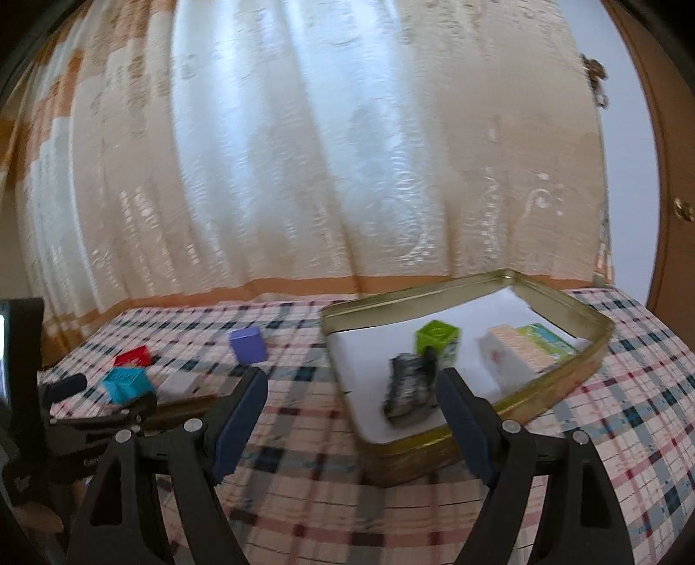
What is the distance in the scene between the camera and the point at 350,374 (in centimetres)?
25.5

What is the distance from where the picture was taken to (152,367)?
29.7 centimetres

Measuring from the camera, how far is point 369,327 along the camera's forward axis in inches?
12.81

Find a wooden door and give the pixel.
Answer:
[669, 174]

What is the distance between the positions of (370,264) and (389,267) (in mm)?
31

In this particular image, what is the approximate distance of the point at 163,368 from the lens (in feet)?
0.965

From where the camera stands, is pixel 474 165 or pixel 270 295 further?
pixel 270 295

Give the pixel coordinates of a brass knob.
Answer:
[684, 211]

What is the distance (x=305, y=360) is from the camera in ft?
0.982

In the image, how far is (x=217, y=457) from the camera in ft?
0.198

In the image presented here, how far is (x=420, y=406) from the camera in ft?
0.591

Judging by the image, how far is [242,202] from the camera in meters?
0.423

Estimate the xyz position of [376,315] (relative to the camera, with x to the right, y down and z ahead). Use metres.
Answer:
(0.032, 0.019, 0.323)

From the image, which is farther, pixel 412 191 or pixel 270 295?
pixel 270 295

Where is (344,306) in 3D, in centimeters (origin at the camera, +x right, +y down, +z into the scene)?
(-0.7, 0.8, 30.8)

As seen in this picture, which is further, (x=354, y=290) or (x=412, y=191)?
(x=354, y=290)

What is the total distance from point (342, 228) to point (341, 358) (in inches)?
8.21

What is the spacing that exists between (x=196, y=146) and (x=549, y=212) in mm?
583

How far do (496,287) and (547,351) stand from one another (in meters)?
0.175
